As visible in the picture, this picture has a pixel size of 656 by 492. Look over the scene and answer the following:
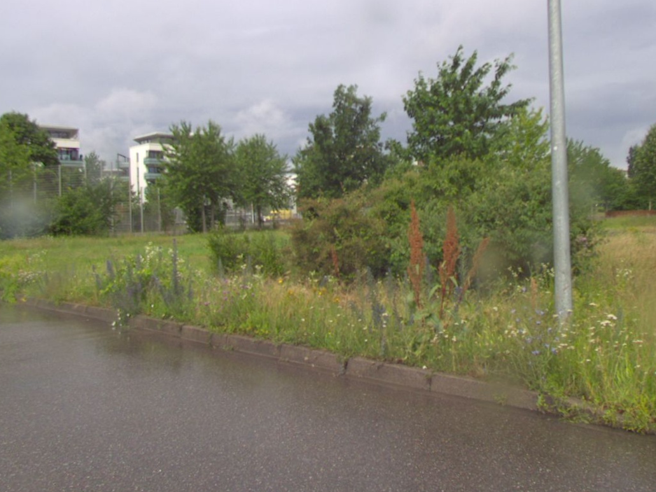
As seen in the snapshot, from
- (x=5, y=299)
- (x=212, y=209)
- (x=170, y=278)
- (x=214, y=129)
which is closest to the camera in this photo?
(x=170, y=278)

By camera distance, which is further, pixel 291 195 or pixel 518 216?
pixel 291 195

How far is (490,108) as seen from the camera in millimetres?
15576

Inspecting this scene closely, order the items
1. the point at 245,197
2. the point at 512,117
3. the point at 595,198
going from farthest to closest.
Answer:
the point at 245,197
the point at 512,117
the point at 595,198

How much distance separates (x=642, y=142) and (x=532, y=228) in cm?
4187

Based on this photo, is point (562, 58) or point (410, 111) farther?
point (410, 111)

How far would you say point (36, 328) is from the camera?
40.4 ft

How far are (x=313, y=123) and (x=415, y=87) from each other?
22.1 metres

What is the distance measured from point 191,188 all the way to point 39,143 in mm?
38480

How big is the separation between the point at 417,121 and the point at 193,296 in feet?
31.8

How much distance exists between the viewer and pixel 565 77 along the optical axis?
607 centimetres

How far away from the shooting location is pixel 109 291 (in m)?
10.5

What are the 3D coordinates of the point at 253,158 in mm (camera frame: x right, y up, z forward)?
(-7619, 8745, 64733)

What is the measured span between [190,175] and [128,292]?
4235cm

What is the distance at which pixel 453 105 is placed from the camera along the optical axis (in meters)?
15.7

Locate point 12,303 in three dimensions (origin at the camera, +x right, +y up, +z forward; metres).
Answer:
(-6.33, -1.11, 12.82)

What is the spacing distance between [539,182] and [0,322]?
11.9 metres

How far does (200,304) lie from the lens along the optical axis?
28.7ft

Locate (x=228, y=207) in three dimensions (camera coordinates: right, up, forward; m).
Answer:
(-9.25, 3.50, 58.86)

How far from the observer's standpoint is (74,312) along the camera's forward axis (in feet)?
36.0

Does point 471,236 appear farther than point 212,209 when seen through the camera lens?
No

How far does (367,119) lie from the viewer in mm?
39617

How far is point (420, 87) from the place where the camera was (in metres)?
16.5
